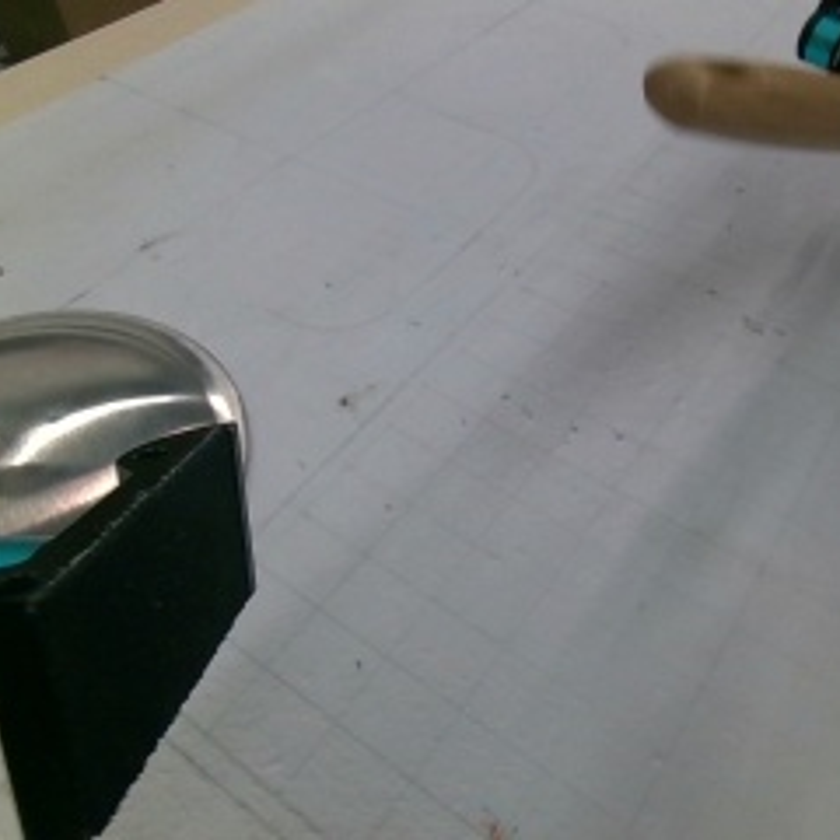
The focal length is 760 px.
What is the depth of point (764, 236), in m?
0.31
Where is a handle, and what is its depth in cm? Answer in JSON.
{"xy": [761, 103], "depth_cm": 20.1}
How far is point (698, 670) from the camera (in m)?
0.20
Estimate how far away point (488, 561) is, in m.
0.21
